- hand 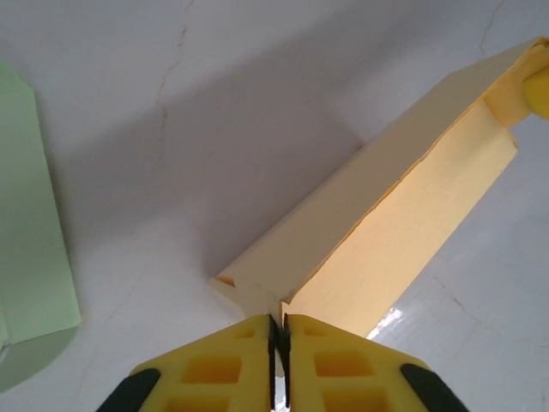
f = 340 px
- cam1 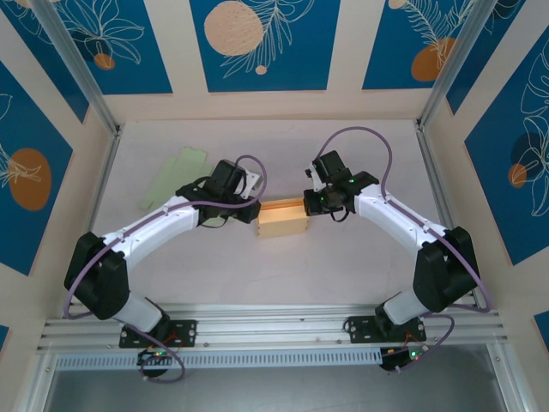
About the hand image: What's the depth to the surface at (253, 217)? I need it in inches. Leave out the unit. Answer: 9.1
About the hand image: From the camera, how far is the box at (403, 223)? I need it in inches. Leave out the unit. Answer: 5.3
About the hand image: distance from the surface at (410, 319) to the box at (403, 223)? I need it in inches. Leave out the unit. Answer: 5.8
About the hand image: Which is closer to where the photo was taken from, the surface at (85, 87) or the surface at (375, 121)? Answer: surface at (85, 87)
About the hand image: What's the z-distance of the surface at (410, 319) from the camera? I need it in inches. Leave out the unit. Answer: 9.8
